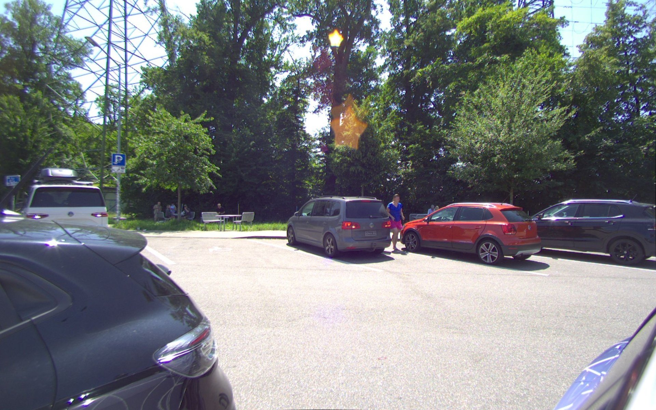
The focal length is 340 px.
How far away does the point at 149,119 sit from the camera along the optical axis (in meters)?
17.5

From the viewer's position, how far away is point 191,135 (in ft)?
62.5

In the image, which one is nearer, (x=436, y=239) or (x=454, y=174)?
(x=436, y=239)

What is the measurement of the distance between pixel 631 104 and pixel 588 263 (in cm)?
2211

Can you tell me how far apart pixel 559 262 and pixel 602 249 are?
155 centimetres

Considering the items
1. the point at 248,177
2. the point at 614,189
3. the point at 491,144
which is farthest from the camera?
the point at 248,177

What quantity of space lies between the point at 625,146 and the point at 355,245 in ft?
63.8

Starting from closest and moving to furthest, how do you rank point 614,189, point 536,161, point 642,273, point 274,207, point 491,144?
1. point 642,273
2. point 536,161
3. point 491,144
4. point 614,189
5. point 274,207

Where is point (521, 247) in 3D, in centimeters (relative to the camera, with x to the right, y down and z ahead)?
(462, 104, 794)

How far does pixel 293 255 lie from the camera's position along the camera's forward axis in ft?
30.1

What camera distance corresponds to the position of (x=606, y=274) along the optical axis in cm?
707

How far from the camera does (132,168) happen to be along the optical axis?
30.9 metres

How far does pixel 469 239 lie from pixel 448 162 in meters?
16.6

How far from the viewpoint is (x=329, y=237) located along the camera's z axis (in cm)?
937

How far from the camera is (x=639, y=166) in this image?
1978cm

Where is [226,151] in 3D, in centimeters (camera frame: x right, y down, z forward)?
(-772, -378, 2691)

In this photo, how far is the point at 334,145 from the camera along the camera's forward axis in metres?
19.0

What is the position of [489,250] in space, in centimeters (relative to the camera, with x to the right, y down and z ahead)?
(405, 117, 830)

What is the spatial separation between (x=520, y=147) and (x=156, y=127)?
60.5 feet

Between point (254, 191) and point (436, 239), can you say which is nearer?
point (436, 239)

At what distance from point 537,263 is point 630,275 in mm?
1766

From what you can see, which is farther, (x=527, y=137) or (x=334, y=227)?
(x=527, y=137)

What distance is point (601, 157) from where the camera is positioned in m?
19.1
